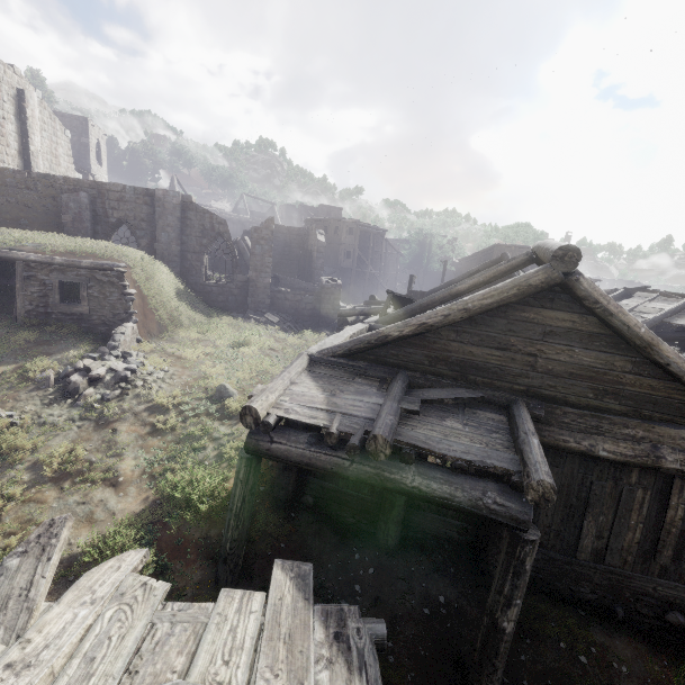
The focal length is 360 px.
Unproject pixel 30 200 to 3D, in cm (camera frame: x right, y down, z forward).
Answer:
(-1682, -766, 1987)

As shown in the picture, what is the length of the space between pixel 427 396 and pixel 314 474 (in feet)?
11.3

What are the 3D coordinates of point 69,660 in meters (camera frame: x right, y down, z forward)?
(-2.25, 2.62, 2.97)

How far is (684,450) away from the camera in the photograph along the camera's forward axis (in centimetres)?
607

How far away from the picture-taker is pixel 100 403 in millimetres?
10739

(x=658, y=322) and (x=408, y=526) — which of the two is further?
(x=658, y=322)

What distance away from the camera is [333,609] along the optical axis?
3.76 m

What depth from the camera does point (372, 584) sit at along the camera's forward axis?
706 cm

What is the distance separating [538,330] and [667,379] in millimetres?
2209

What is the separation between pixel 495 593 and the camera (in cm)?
522

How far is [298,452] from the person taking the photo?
5802 mm

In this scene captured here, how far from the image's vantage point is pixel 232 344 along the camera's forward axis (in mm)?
17222

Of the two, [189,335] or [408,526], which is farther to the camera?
[189,335]

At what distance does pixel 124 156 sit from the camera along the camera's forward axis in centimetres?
7829

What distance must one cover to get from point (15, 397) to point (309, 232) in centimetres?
2920

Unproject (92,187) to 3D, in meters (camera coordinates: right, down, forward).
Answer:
(-13.82, -8.60, 20.33)

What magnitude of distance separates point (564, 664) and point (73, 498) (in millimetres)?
10170

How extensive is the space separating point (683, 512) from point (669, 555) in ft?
2.77

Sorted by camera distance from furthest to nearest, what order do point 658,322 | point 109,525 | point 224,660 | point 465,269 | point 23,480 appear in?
point 465,269
point 658,322
point 23,480
point 109,525
point 224,660

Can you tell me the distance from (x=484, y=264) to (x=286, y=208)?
58.0 m

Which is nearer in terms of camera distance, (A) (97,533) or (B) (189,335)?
(A) (97,533)

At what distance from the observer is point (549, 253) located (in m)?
6.16

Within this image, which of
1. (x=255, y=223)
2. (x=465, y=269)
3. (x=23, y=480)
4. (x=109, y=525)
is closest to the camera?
(x=109, y=525)
